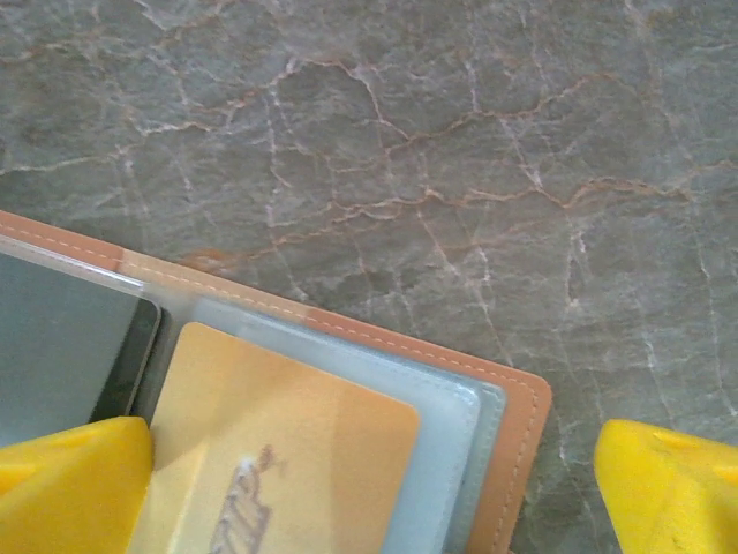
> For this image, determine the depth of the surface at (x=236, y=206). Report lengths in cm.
~10.4 centimeters.
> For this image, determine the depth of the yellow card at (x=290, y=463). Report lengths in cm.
~9.5 centimeters.
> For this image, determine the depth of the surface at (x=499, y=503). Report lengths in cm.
~10.5 centimeters.
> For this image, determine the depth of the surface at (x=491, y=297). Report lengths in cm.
~10.7 centimeters.
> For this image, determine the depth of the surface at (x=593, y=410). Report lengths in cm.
~10.7 centimeters.
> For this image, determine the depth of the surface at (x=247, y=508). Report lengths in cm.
~9.4 centimeters.
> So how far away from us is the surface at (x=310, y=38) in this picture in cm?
~10.6 centimeters.
